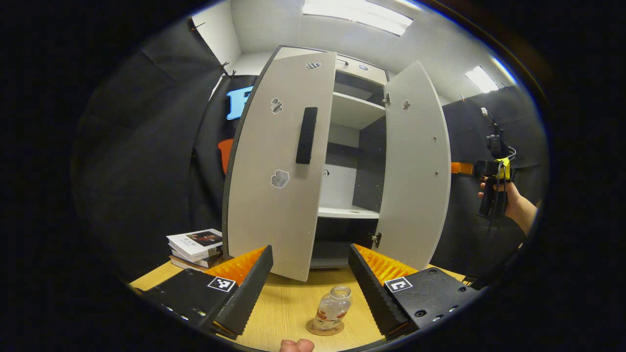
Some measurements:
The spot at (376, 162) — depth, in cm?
55.1 centimeters.
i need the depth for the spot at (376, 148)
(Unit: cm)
56.0 centimeters.
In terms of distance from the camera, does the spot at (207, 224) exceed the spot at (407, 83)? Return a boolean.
True
